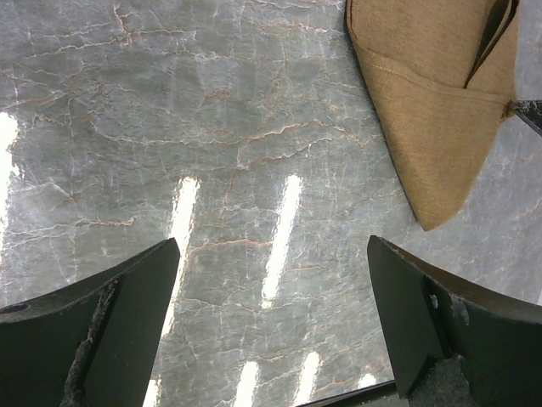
**I need to know if the point at (263, 49) is closer than 40 centimetres to the camera.**
yes

**Is the point at (421, 288) less than 6 centimetres out from the lens?**
no

**Can you tell how far the point at (223, 163) is from the camera in centimeters?**
25.6 centimetres

**Report the depth value at the point at (300, 279). Measure in centimeters.**
32.3 centimetres

**From the point at (248, 236), how far is the point at (223, 163) in centimeters?**
6.6 centimetres

**From this vantage point, how far off is the point at (197, 128) in centimeters?**
23.9 centimetres

